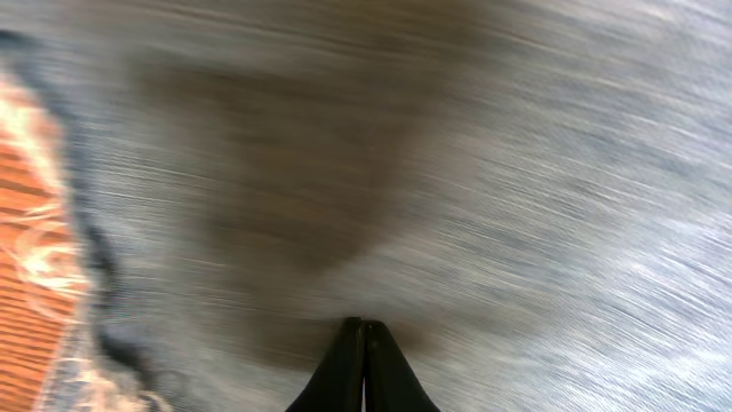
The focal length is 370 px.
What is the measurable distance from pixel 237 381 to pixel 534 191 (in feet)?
0.327

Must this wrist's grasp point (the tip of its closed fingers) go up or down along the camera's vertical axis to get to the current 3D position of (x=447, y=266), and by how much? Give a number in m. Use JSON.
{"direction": "up", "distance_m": 0.019}

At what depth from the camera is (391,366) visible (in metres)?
0.068

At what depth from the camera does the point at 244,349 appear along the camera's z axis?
107 millimetres

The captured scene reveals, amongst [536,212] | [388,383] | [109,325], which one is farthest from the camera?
[109,325]

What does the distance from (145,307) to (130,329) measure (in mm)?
10

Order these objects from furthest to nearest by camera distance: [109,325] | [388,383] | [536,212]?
[109,325]
[536,212]
[388,383]

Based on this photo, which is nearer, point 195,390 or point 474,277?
point 474,277

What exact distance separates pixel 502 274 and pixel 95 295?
0.373ft

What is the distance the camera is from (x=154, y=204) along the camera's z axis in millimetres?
96

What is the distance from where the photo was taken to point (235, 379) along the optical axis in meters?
0.111

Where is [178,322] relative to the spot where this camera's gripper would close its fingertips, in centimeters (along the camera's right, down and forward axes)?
(-5.4, 0.0, 1.2)

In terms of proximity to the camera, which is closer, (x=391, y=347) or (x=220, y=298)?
(x=391, y=347)

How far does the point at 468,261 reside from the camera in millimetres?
92

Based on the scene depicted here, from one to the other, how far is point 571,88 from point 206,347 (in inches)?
4.58

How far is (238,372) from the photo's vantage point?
0.362 feet

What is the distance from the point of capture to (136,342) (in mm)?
110

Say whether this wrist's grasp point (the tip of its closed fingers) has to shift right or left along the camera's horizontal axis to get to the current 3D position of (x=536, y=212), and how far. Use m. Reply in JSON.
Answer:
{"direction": "right", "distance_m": 0.041}

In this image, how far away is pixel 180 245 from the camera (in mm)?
99

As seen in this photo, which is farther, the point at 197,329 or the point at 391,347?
the point at 197,329

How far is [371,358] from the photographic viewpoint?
73 millimetres

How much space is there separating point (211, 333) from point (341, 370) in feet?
0.188

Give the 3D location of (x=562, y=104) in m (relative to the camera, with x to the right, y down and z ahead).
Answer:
(0.042, -0.022, 0.080)

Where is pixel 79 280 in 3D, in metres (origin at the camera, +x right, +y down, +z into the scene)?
(-0.083, 0.021, 0.106)

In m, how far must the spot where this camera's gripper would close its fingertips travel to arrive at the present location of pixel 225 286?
0.040

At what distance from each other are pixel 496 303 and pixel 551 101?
50 millimetres

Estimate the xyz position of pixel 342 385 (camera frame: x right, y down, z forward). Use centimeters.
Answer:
(-0.4, 3.0, 6.2)
